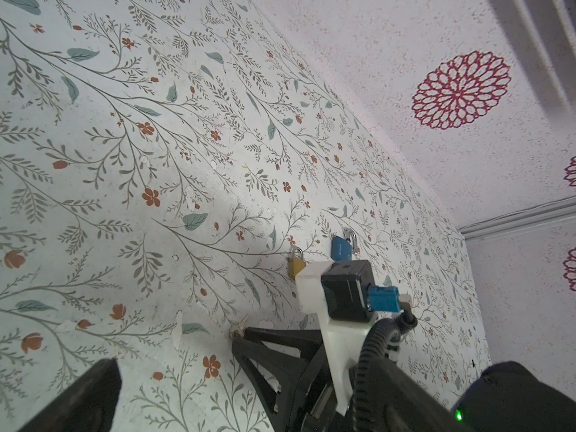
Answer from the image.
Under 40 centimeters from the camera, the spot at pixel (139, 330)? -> yes
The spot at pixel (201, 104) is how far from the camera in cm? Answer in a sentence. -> It's roughly 33.8 centimeters from the lens.
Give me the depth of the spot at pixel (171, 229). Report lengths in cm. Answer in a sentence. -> I'd estimate 25.5 centimeters.
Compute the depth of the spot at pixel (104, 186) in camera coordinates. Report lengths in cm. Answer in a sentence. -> The spot at pixel (104, 186) sits about 22.1 centimeters away.
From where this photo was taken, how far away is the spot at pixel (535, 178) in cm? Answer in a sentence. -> That's 81.2 centimeters.
